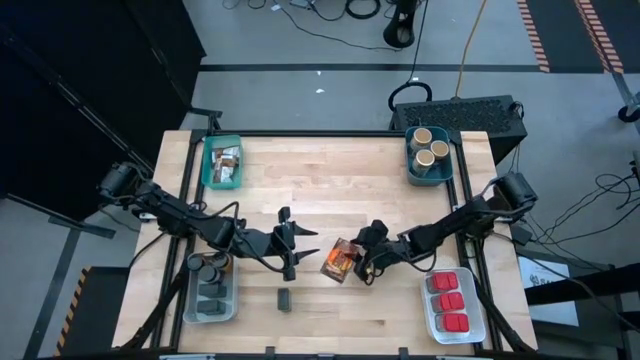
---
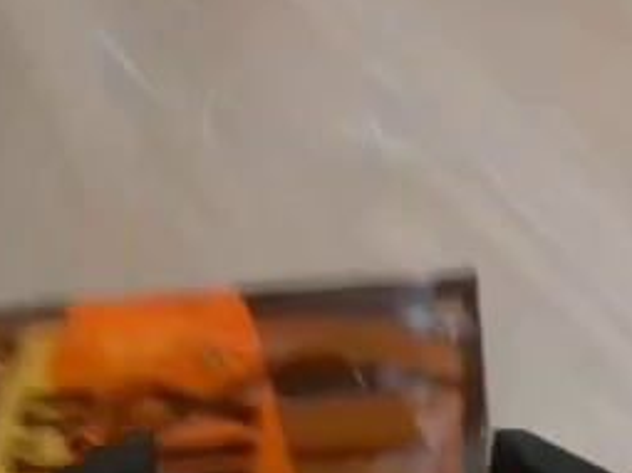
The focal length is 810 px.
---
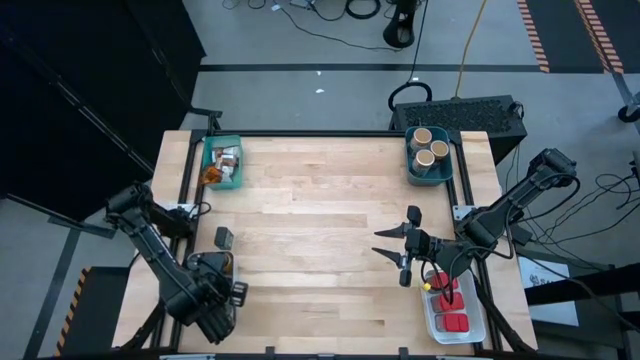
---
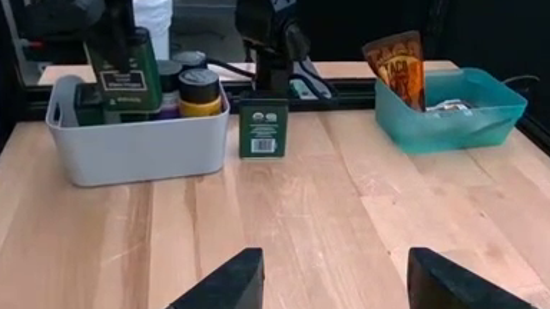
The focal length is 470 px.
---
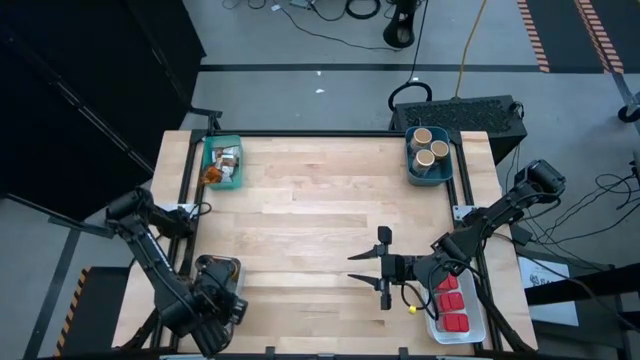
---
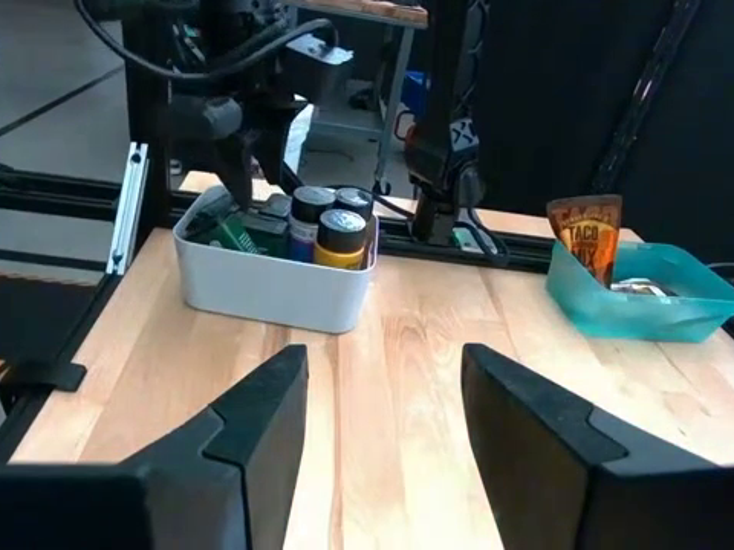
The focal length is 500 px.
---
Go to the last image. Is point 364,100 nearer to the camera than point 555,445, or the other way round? point 555,445
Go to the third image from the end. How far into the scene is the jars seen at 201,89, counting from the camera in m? 0.511
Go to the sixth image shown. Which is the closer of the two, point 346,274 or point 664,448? point 664,448
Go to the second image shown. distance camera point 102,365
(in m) 0.146
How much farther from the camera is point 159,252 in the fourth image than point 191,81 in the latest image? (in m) 0.081
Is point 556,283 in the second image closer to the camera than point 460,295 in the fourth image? no
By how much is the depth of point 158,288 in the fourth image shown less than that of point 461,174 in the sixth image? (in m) 0.181
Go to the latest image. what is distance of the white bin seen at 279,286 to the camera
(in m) 0.463
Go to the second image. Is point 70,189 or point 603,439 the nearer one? point 603,439
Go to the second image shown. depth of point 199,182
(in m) 0.185
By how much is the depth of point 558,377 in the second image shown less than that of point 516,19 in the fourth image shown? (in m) 1.202
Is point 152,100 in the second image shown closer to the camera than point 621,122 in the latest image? yes
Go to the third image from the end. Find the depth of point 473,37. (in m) 1.379
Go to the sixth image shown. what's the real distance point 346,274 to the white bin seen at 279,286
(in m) 0.067
